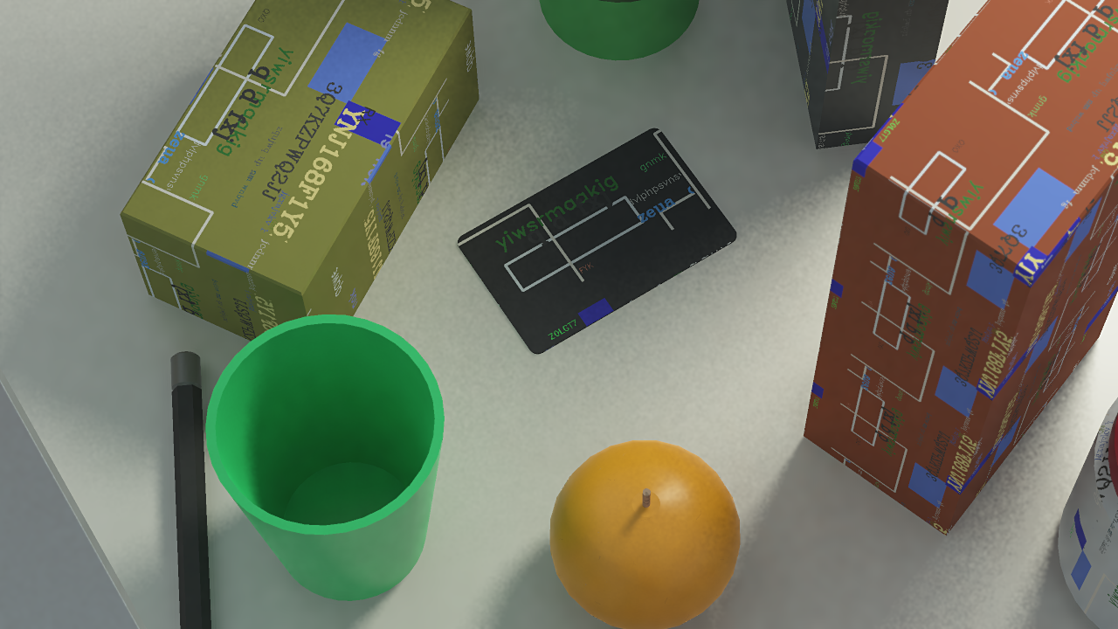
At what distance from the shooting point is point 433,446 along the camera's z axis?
79.9 cm

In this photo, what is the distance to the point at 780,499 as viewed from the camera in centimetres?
88.9

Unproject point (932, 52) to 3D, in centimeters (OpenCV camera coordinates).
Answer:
(12.7, -8.9, 89.3)

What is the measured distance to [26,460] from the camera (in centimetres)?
166.0

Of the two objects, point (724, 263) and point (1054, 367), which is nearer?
point (1054, 367)

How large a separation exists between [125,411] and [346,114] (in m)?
0.129

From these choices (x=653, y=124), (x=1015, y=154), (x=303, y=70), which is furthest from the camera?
(x=653, y=124)

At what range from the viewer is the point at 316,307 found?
2.870 feet

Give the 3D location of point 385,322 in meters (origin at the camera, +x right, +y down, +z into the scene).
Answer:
(-0.061, 0.003, 0.919)

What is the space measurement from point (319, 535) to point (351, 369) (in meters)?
0.072

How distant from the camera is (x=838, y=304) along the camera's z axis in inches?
31.41

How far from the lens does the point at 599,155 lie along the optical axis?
0.946 m

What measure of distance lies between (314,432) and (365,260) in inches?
2.71

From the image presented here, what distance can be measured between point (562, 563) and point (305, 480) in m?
0.103

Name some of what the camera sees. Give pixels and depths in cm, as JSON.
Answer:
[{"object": "cup", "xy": [331, 450], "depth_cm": 88.4}, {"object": "card", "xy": [596, 240], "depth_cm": 93.1}]

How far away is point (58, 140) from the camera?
0.952m

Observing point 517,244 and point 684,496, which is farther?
point 517,244

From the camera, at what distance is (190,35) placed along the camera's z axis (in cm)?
97.0
